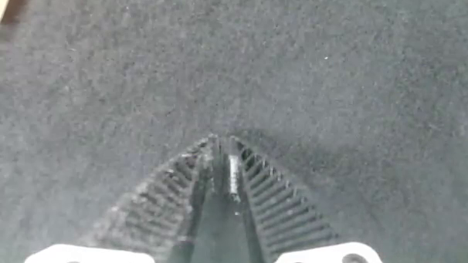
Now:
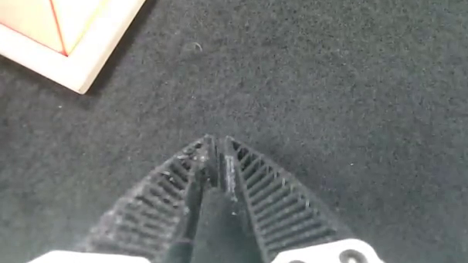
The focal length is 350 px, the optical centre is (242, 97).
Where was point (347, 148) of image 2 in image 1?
[318, 38]
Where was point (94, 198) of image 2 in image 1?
[38, 136]
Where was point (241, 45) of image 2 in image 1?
out of view
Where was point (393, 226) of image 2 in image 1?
[379, 115]
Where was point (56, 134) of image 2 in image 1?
out of view
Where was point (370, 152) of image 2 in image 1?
[346, 38]
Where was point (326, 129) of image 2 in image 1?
[292, 20]
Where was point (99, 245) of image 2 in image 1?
on the gripper
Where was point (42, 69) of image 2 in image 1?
out of view
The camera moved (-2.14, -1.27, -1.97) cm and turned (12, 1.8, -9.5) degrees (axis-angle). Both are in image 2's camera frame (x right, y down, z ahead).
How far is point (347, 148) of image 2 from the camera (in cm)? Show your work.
Same point in image 1: (318, 38)
Lens distortion: small
With the camera's turn undone = (318, 38) rotated by (-12, -1.8, 9.5) degrees = (308, 124)
Shift in x = 308 − 347 = -39 px
Pixels from centre = 308 − 242 = 66 px
Depth = (focal length × move right − pixels from centre × move ahead) / shift = (350 × (-2.14) − 66 × (-1.97)) / (-39) = (-749 − (-130.02)) / (-39) = -618.98 / (-39) = 15.9 cm
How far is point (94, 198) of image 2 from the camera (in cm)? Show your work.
Same point in image 1: (38, 136)
Lens distortion: small
With the camera's turn undone = (38, 136) rotated by (-12, -1.8, 9.5) degrees = (5, 176)
Shift in x = 5 − 94 = -89 px
Pixels from centre = 5 − 242 = -237 px
Depth = (focal length × move right − pixels from centre × move ahead) / shift = (350 × (-2.14) − (-237) × (-1.97)) / (-89) = (-749 − 466.89) / (-89) = -1215.89 / (-89) = 13.7 cm
